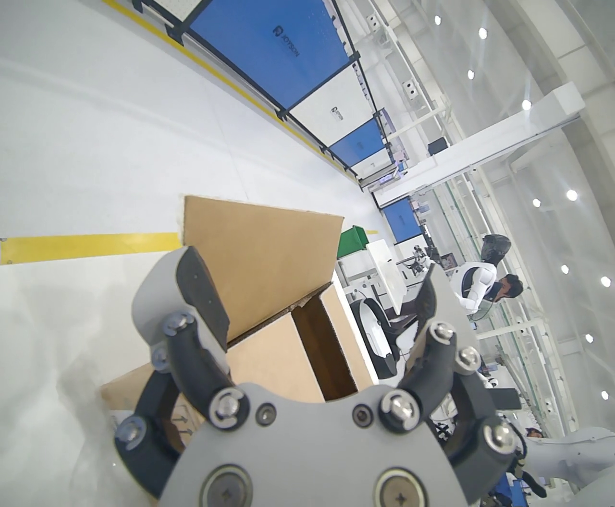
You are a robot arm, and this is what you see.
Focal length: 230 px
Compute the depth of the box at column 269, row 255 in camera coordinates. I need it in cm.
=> roughly 21.9 cm
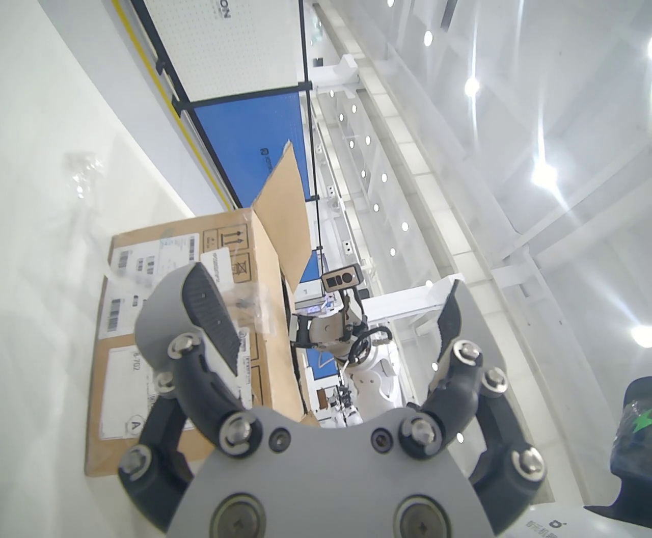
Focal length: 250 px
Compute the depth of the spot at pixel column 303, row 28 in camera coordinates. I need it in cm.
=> roughly 170.8 cm
